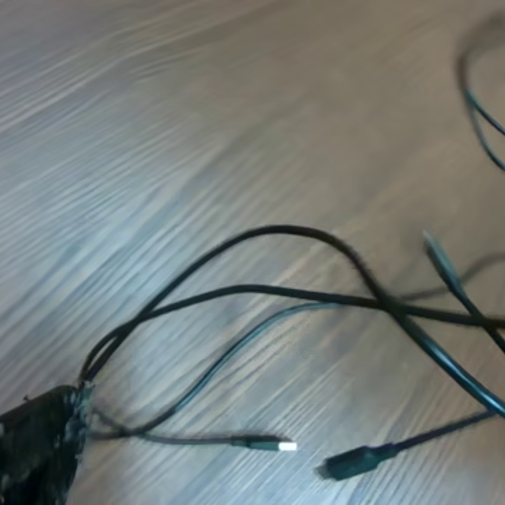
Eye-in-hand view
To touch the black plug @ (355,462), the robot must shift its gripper 3.8 cm right, 26.3 cm down and 20.3 cm forward.
